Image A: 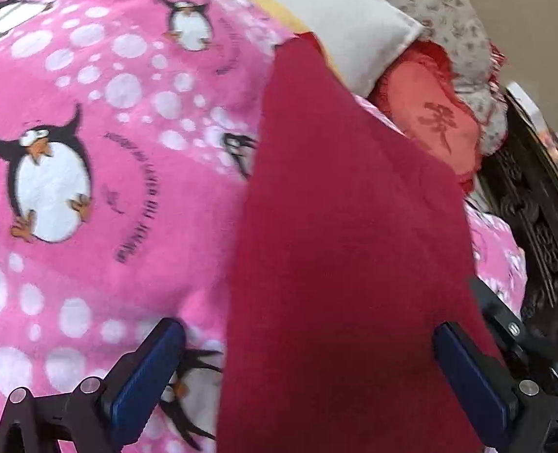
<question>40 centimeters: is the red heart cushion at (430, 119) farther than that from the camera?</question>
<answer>Yes.</answer>
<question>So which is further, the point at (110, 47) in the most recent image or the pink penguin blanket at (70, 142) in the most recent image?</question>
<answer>the point at (110, 47) in the most recent image</answer>
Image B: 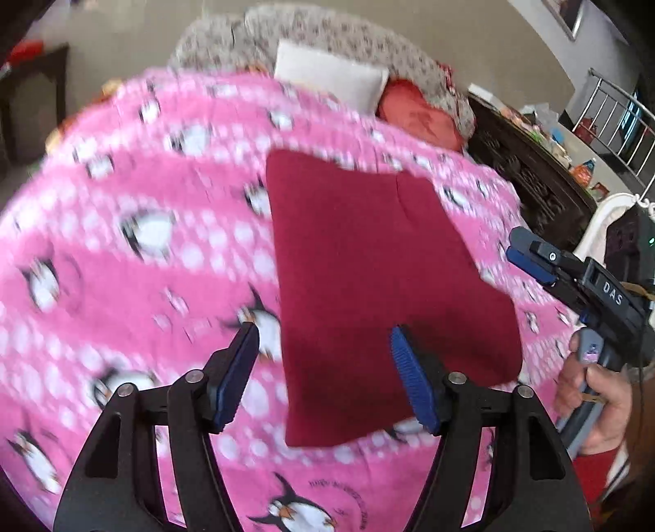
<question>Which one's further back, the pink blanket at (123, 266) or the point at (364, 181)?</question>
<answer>the point at (364, 181)</answer>
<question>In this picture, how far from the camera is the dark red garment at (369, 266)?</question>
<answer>I'd estimate 17.8 centimeters.</answer>
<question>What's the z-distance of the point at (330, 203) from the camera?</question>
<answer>Maybe 20.3 centimeters.</answer>
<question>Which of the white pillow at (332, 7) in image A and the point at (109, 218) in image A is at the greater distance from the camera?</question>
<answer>The white pillow at (332, 7) in image A, I'd say.</answer>
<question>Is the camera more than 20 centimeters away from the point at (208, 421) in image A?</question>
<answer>No.</answer>
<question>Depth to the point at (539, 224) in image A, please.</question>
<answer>Estimated at 75.0 centimeters.</answer>
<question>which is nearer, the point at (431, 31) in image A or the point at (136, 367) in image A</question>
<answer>The point at (136, 367) in image A.</answer>
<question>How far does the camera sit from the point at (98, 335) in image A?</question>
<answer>The depth is 8.5 centimeters.</answer>
